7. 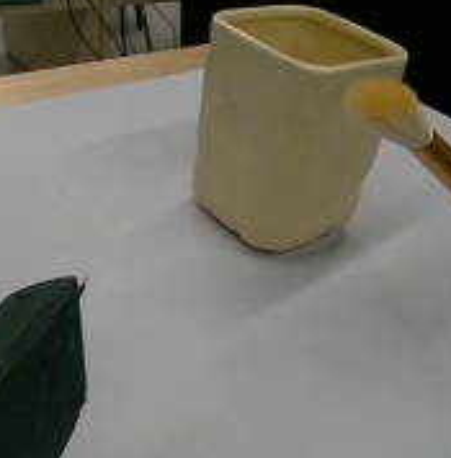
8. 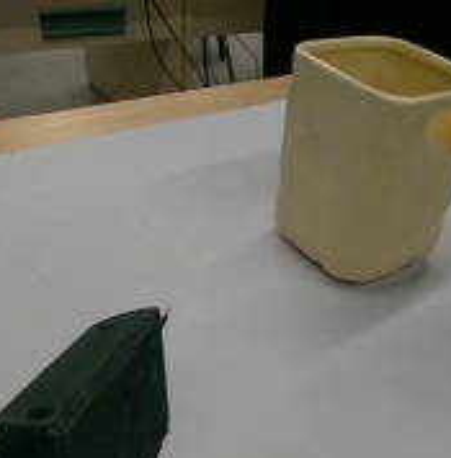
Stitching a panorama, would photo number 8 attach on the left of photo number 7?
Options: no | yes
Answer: yes
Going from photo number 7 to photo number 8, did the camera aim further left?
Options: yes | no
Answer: yes
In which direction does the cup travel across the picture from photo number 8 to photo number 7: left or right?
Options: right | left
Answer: left
